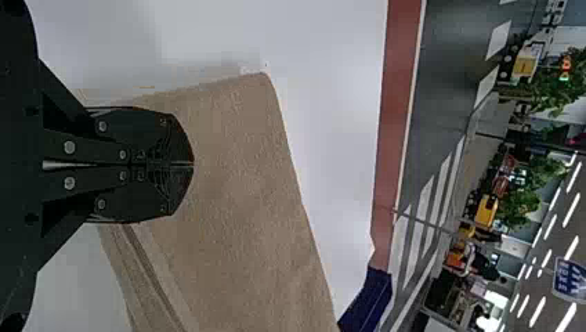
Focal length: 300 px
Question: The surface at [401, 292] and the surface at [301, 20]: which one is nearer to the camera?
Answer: the surface at [301, 20]

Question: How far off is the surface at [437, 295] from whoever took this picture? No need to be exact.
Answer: 8.3m

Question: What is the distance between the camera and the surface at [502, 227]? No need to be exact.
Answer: 9.3m

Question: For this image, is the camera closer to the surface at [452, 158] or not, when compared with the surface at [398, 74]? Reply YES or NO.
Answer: NO

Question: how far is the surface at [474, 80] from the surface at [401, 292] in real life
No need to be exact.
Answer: 4.1m

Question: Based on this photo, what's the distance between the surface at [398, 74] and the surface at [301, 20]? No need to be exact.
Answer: 2.7m

